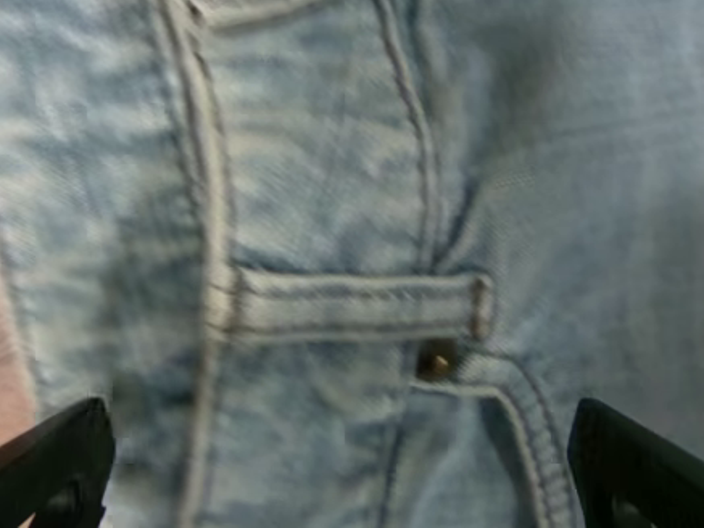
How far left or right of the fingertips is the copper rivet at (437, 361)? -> 22 millimetres right
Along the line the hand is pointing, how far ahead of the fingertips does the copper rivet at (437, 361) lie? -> approximately 26 millimetres
